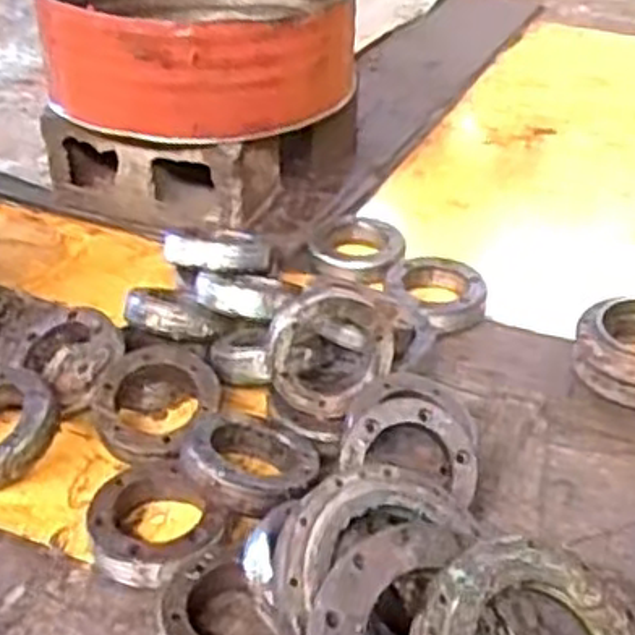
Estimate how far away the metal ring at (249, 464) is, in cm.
118.5
